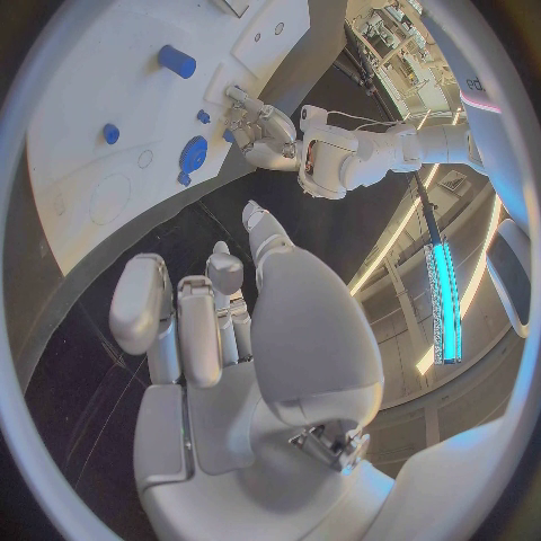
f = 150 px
(1) I'm trying to tell which is farther from the camera, the spot at (x=380, y=207) or the spot at (x=145, y=366).
Solution: the spot at (x=380, y=207)
(2) In this picture, how far from the camera is the spot at (x=345, y=255)?
Solution: ~47 inches
(3) From this vantage point, how far off is the spot at (x=390, y=308)?
Solution: ~87 inches
(4) From the camera's viewpoint, is the spot at (x=373, y=218) closer in than the spot at (x=173, y=169)? Yes or no?
Solution: no
(5) How far is the spot at (x=378, y=224) to the spot at (x=345, y=255)?
Solution: ~15 inches
(6) For this image, is the spot at (x=378, y=224) less than 70 inches away from the camera? Yes or no?
Solution: yes
(7) Give an estimate of the distance between the spot at (x=380, y=207) and the spot at (x=373, y=218).
Solution: ~4 inches
